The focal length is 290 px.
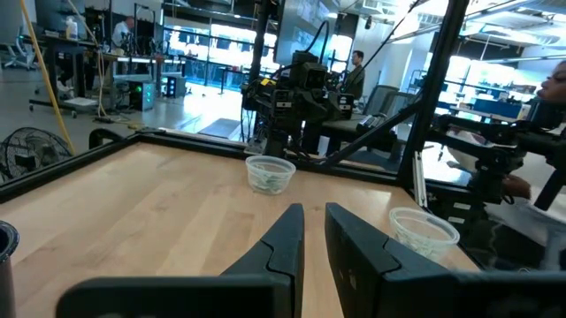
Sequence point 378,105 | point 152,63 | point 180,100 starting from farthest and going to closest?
point 180,100
point 152,63
point 378,105

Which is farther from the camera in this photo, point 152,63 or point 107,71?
point 152,63

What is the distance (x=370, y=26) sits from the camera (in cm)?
485.9

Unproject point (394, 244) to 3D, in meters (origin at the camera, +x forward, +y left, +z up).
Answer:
(0.071, -0.027, -0.021)

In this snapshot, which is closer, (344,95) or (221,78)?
(344,95)

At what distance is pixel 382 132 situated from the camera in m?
0.760

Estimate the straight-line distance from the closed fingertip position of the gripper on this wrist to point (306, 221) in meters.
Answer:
0.412

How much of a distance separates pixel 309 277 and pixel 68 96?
5.017m

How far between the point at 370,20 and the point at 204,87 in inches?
119.91

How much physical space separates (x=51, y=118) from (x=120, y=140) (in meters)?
3.856

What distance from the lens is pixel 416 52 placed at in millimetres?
4491

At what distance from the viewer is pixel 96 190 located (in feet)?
1.588

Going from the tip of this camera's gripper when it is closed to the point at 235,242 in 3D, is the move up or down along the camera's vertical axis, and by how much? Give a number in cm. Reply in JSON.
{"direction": "down", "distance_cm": 9.7}

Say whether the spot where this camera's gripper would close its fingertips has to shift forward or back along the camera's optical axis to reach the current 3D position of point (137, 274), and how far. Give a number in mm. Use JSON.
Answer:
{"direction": "forward", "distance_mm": 213}

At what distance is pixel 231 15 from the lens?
15.493 ft

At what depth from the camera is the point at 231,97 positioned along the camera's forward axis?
492.0 cm

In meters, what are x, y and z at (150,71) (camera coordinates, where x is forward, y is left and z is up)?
(4.538, 2.147, 1.438)

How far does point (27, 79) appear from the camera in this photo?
502.9cm

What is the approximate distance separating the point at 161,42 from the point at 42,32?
1.520m

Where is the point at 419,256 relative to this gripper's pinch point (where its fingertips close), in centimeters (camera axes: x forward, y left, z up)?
(-4.4, -2.1, -0.3)

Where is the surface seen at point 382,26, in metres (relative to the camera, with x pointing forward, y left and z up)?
(4.882, -1.667, 2.322)

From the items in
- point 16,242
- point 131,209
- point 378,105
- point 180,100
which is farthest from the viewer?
point 180,100

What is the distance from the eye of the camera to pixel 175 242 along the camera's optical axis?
0.390 m

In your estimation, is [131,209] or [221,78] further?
[221,78]

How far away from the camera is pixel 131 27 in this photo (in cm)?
427.6

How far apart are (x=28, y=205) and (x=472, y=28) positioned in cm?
579.9

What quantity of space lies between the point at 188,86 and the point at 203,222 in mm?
4876
